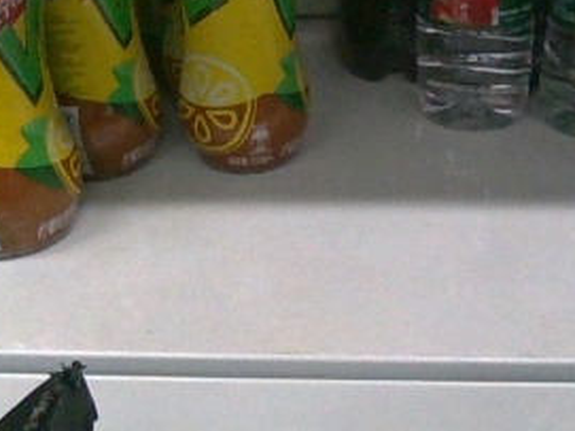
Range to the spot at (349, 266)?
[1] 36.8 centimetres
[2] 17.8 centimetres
1
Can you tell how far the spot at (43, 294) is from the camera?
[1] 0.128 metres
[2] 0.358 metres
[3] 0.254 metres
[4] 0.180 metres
2
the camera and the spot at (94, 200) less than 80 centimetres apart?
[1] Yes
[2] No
1
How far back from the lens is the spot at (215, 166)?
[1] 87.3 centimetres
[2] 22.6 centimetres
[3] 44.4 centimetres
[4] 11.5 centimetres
3
